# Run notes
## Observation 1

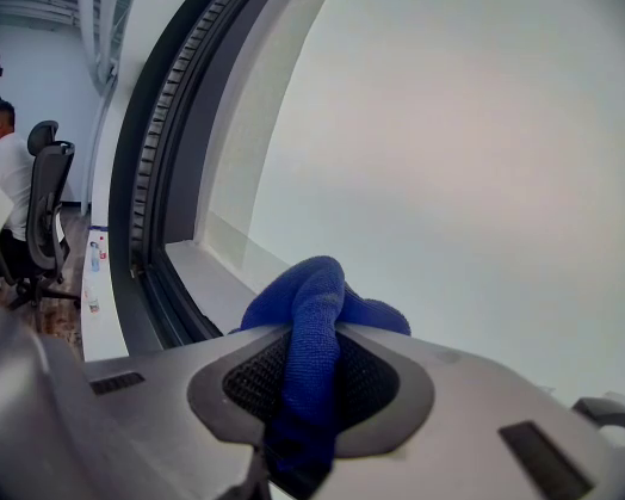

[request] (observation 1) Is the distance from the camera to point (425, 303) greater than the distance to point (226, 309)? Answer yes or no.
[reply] no
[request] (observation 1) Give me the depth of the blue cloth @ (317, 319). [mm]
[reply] 96 mm
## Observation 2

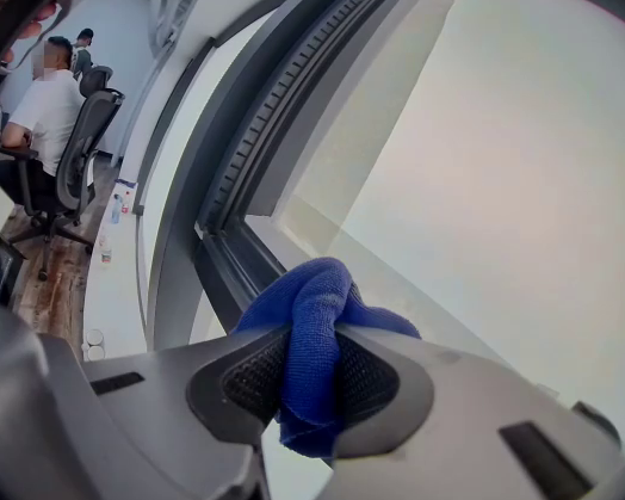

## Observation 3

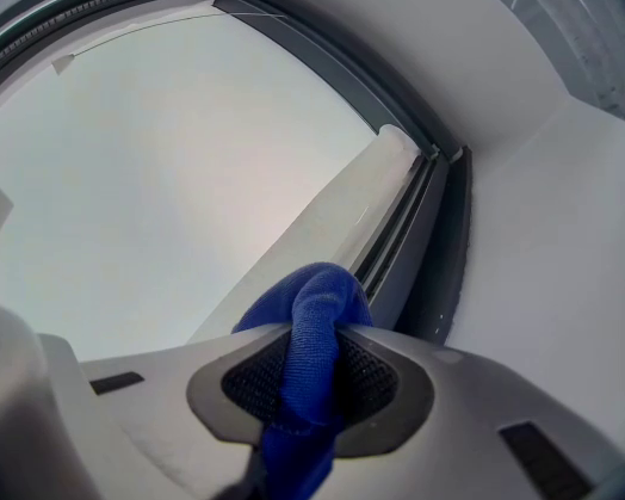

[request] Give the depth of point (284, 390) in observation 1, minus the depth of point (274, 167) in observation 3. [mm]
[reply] -117 mm
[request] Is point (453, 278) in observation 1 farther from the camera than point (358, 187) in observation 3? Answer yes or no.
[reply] no
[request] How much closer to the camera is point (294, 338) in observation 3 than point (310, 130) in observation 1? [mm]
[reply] 30 mm
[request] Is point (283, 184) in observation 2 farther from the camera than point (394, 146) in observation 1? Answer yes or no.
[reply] yes
